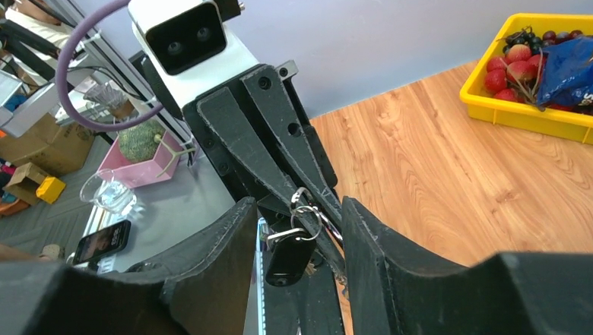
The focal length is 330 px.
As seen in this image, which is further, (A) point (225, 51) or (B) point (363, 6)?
(B) point (363, 6)

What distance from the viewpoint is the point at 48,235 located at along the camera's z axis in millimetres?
2197

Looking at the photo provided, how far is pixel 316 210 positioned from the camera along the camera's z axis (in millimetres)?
173

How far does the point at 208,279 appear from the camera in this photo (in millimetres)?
75

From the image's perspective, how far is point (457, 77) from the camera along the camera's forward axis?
2.189 feet

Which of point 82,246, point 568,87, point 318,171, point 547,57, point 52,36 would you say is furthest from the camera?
point 52,36

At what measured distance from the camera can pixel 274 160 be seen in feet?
0.628

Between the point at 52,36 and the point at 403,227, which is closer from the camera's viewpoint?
the point at 403,227

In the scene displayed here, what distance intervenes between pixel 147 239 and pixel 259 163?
2.048 ft

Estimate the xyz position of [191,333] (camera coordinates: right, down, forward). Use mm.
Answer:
(-21, 33, 65)

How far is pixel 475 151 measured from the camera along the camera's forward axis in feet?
1.810

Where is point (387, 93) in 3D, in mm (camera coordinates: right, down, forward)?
(201, -165, 718)

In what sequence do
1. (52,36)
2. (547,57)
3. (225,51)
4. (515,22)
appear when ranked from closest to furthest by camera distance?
(225,51) → (547,57) → (515,22) → (52,36)

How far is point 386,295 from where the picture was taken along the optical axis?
0.070 metres

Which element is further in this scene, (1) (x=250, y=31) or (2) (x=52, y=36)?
(2) (x=52, y=36)

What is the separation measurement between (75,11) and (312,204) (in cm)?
63.2

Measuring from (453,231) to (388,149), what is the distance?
19.8 cm

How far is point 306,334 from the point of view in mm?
471

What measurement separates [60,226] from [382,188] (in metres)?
2.408

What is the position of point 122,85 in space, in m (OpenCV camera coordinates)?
(-0.361, -0.170, 0.673)

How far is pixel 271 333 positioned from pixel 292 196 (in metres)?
0.391

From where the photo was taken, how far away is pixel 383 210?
551 mm

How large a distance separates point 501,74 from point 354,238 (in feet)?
1.882
